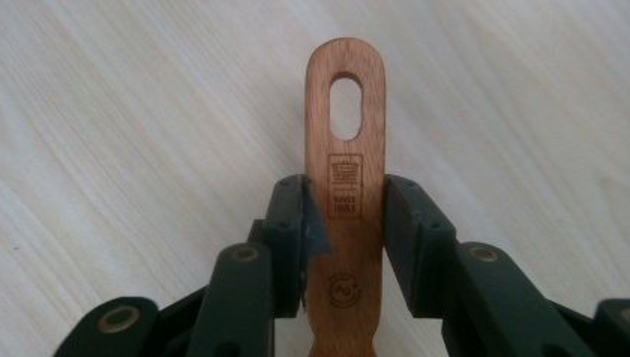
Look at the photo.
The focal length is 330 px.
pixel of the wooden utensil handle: (345, 171)
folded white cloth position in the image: no folded white cloth in view
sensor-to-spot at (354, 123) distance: 13.9 centimetres
